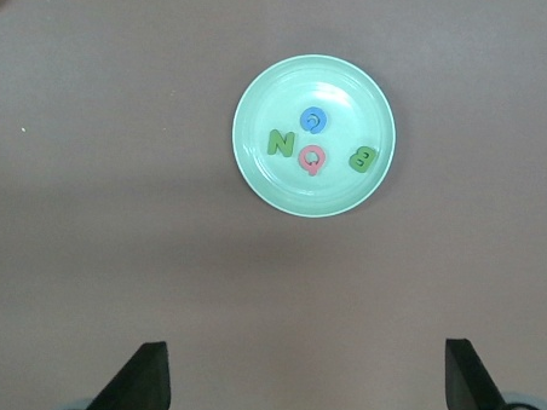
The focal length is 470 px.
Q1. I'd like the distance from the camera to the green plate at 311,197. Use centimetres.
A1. Around 59.6 cm

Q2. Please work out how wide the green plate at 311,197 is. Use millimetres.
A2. Around 199 mm

